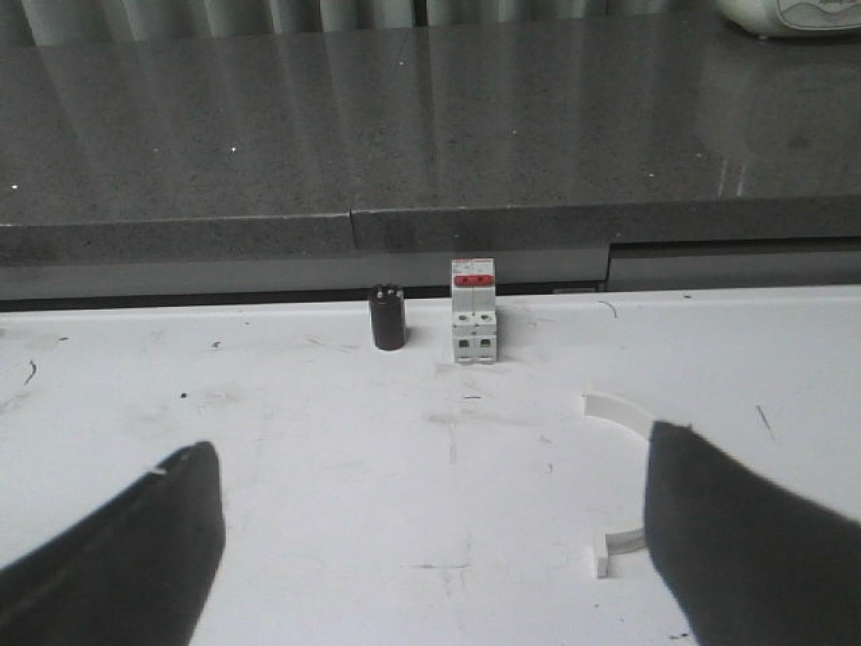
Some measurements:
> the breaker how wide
around 3.4 cm
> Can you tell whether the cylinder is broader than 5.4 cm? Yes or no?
no
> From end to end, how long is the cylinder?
around 5.7 cm
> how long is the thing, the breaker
around 8.4 cm
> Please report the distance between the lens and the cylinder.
around 54.7 cm
